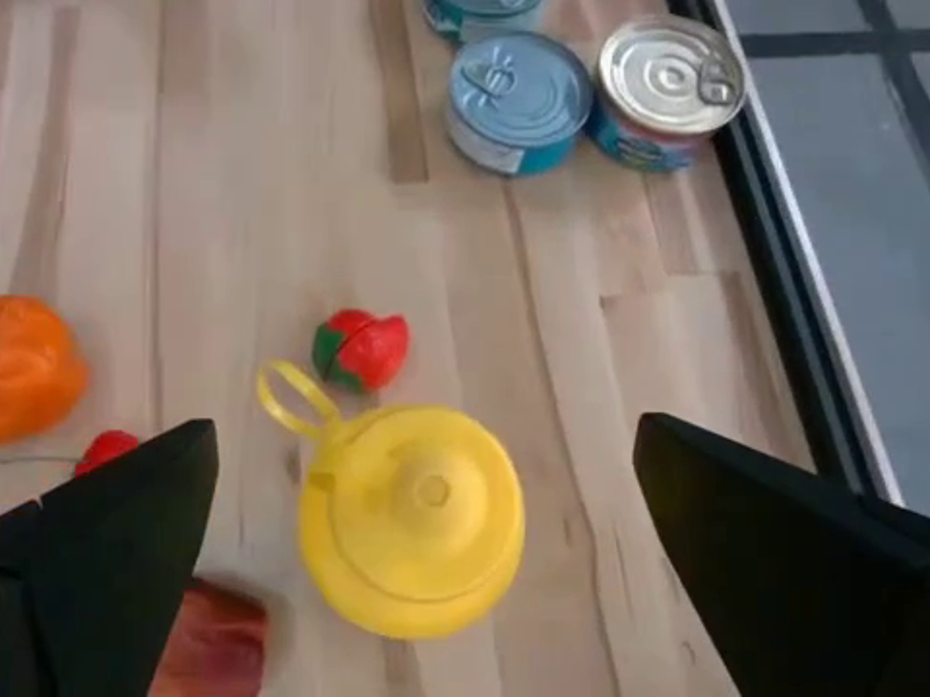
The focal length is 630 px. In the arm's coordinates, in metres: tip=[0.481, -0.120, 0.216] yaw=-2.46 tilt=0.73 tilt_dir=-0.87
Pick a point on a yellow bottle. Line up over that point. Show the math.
Yellow bottle: at (409, 496)
Spot straight below the gripper: (433, 480)
Offset right in the picture ≈ -0.005 m
Offset up in the picture ≈ -0.003 m
Picture right, in the arm's axes = (cos(yaw), sin(yaw)) = (cos(-2.46), sin(-2.46)) = (-0.777, -0.630)
Picture up, in the arm's axes = (-sin(yaw), cos(yaw)) = (0.630, -0.777)
Move = offset right × picture right + offset up × picture up = -0.005 × (-0.777, -0.630) + (-0.003) × (0.630, -0.777) = (0.002, 0.005) m
Target = tip + move = (0.481, -0.120) + (0.002, 0.005) = (0.483, -0.115) m
Length of the move = √(0.002² + 0.005²) = 0.005 m
Lined up already (within 0.02 m)? 0.005 < 0.02, so yes
